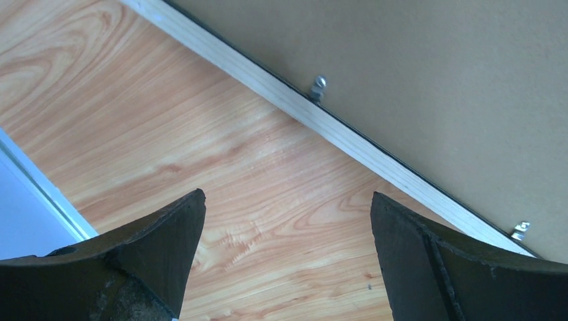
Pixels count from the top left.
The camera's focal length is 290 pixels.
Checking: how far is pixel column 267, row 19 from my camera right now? About 18.4 centimeters.
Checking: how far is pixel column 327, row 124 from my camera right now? About 20.5 centimeters.
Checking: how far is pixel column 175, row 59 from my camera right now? About 20.0 centimeters.
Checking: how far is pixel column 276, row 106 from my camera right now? About 20.8 centimeters.
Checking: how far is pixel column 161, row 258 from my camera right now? About 9.8 centimeters.
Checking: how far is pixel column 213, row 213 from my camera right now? About 25.4 centimeters.
